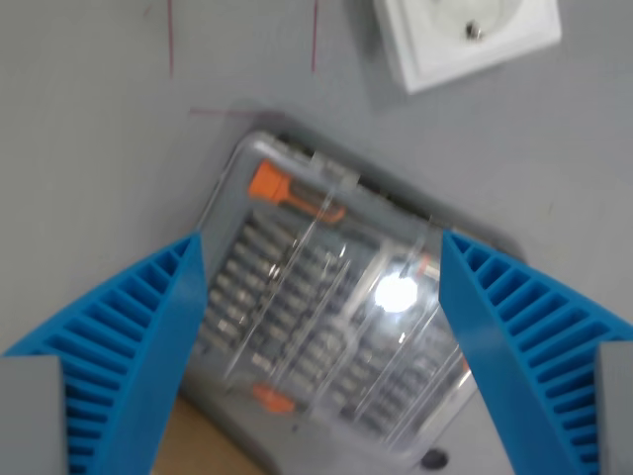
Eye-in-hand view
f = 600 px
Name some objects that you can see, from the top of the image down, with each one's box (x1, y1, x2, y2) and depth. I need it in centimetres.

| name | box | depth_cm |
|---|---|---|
| white power socket | [374, 0, 562, 94] | 23.0 |
| clear plastic toolbox | [190, 134, 476, 466] | 31.0 |
| orange screwdriver handle | [248, 160, 345, 224] | 28.5 |
| brown cardboard box | [152, 398, 265, 475] | 33.2 |

